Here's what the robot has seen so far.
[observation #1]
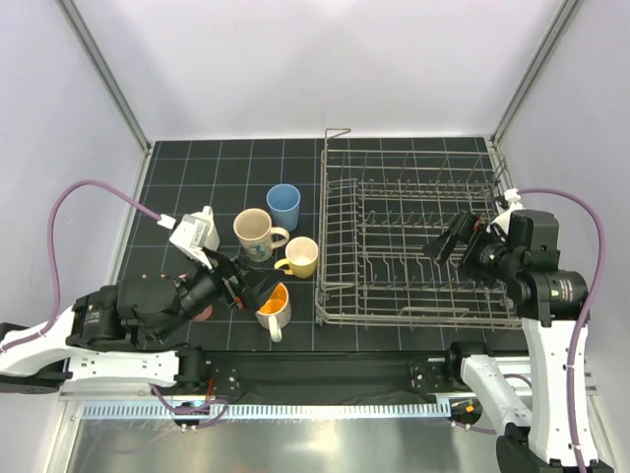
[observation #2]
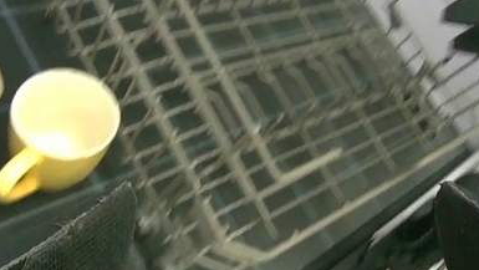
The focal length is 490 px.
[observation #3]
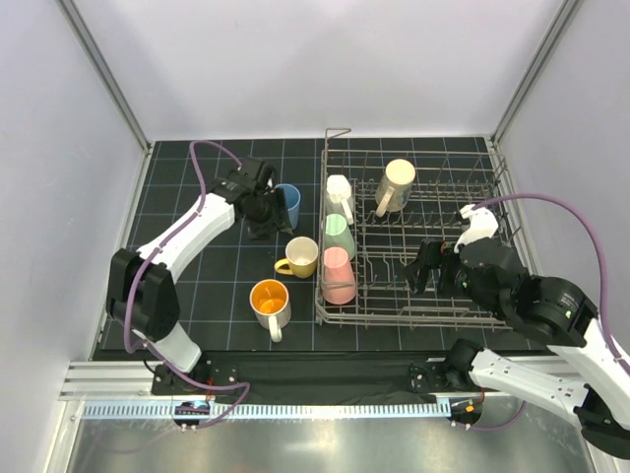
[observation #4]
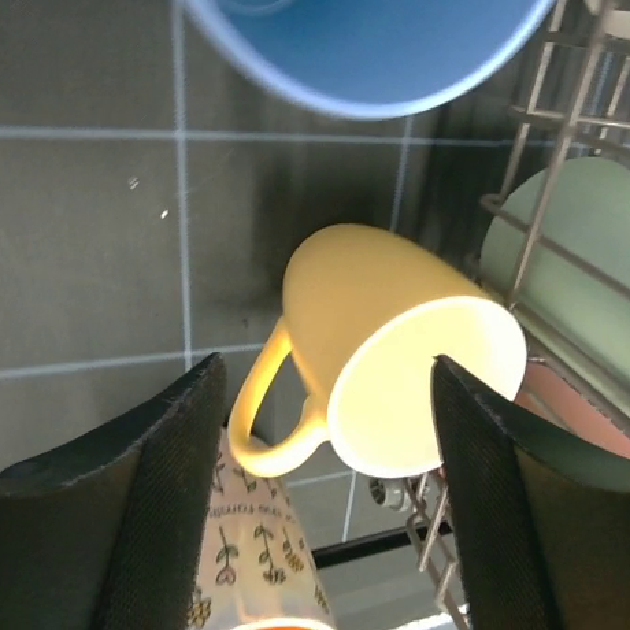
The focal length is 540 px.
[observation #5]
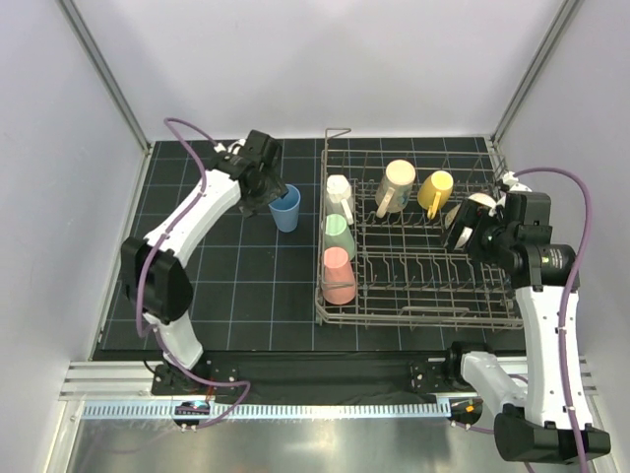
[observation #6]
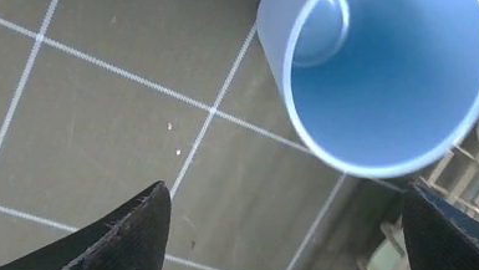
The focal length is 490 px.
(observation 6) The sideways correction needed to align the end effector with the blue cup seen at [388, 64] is five centimetres right.
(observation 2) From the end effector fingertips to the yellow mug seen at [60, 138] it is thirty-seven centimetres.
